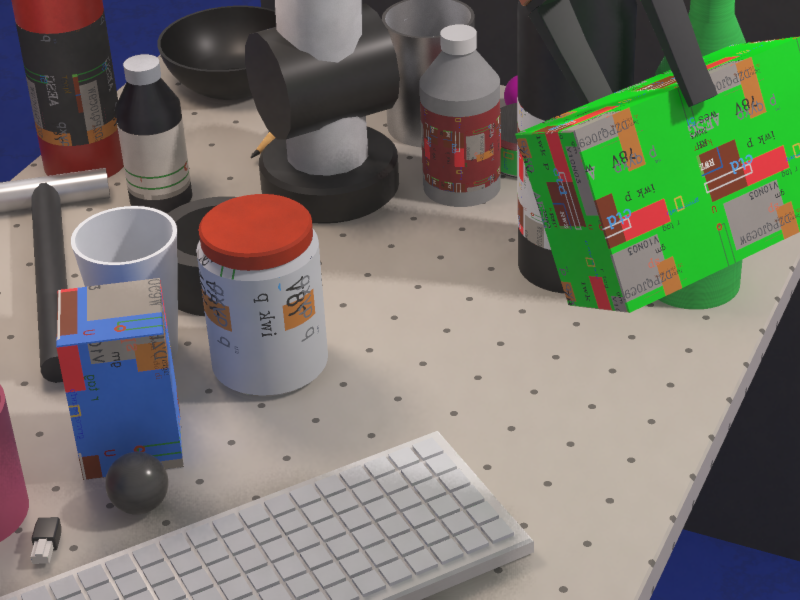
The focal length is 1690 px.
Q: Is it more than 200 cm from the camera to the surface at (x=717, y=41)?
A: no
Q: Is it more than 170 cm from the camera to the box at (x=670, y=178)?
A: no
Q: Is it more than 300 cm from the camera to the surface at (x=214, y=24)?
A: no
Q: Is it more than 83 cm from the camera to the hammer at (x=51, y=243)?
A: yes
